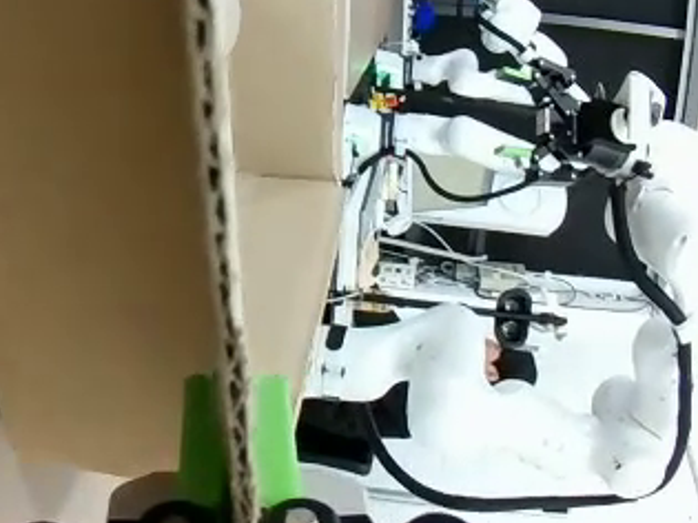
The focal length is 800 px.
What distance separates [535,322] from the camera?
229.0cm

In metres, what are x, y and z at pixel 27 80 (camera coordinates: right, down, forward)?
(-0.079, -0.044, 0.184)

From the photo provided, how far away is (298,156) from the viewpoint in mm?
484

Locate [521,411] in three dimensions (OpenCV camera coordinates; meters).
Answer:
(0.263, 0.225, 1.184)

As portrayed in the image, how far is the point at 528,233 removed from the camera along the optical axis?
522.9 centimetres

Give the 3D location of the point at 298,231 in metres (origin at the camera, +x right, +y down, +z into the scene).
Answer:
(-0.028, -0.017, 0.453)

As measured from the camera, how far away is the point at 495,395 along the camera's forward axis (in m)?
1.181

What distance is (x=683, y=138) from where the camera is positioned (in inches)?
37.46

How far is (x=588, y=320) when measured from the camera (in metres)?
5.210

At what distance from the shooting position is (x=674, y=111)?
4.702m

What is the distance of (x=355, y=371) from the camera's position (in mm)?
1170

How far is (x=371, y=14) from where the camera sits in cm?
242.3
